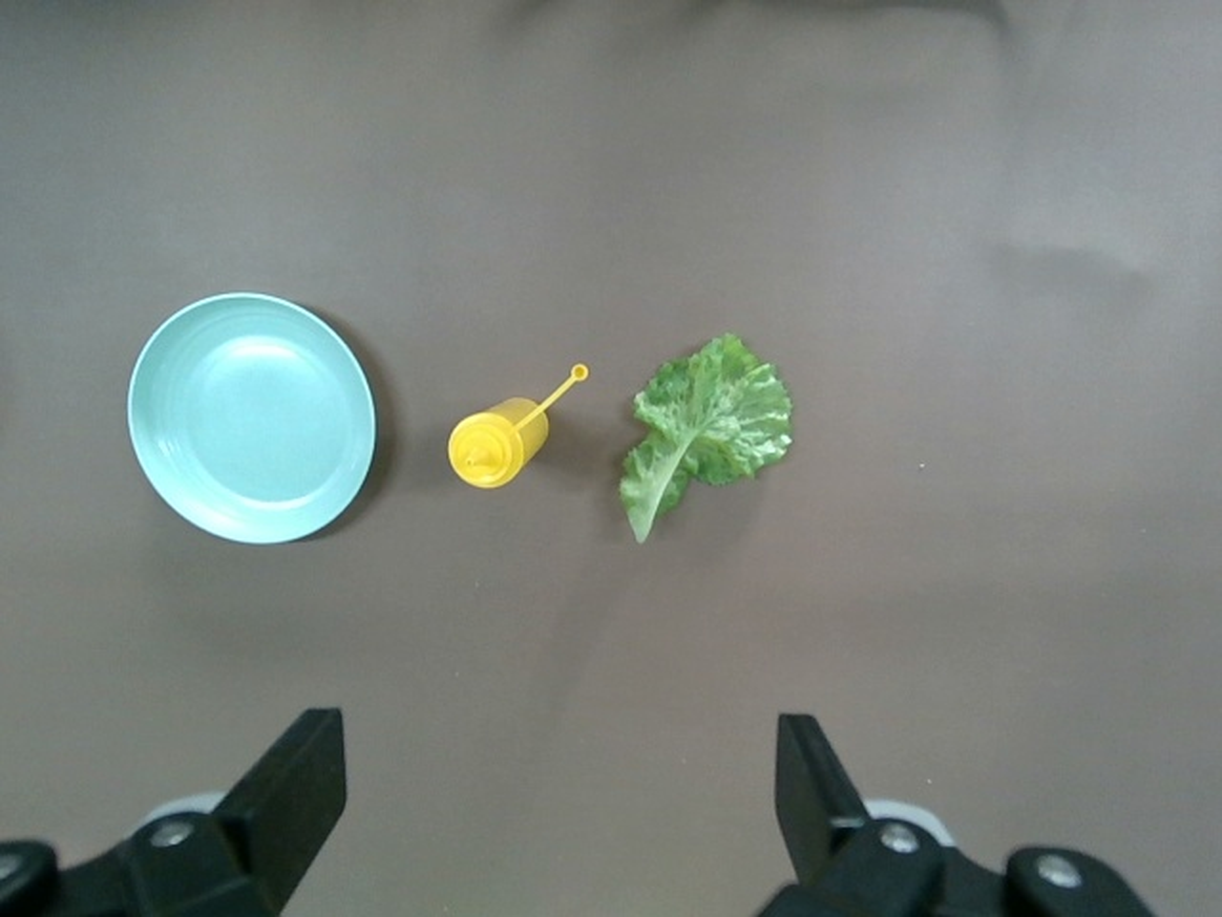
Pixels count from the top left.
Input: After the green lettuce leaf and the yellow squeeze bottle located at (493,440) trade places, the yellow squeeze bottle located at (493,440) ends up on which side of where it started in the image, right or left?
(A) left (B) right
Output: (B) right
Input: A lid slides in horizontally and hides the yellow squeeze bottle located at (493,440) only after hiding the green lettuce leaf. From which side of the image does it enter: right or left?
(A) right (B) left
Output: (A) right
